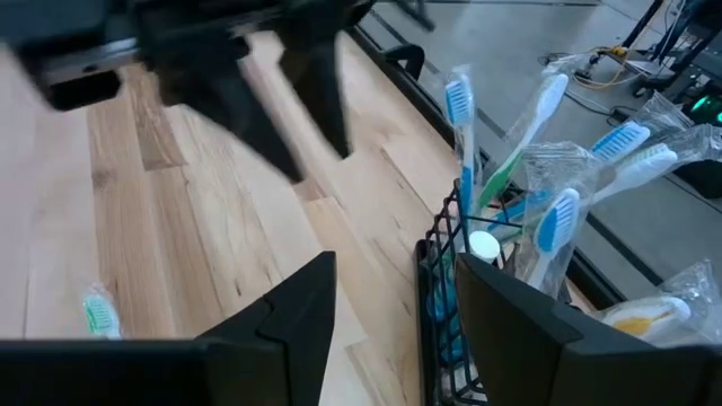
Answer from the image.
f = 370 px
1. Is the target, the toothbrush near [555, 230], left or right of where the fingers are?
right
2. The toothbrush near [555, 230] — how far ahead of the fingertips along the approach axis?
5.2 centimeters
